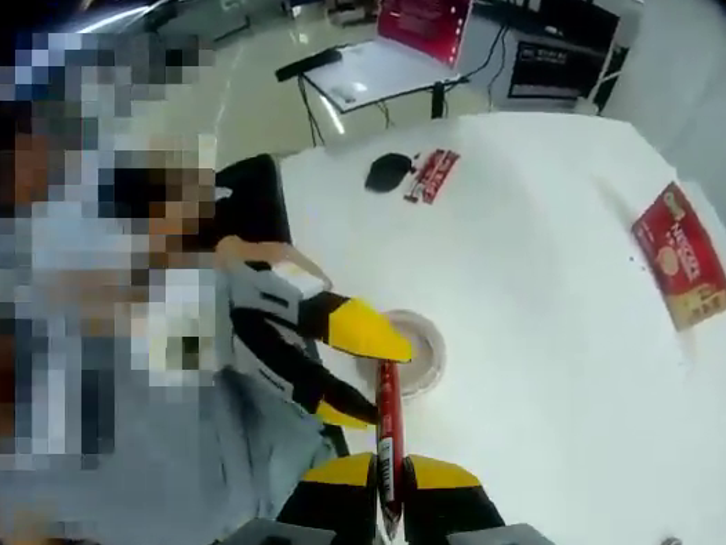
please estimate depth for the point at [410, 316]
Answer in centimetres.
22.5 cm

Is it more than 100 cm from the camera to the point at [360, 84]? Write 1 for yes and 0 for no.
0

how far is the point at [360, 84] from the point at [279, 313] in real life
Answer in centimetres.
52.5 cm

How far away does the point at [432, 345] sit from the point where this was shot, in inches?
8.7 in

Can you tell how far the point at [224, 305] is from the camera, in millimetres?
185 mm

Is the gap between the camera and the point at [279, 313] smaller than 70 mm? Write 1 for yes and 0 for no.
0

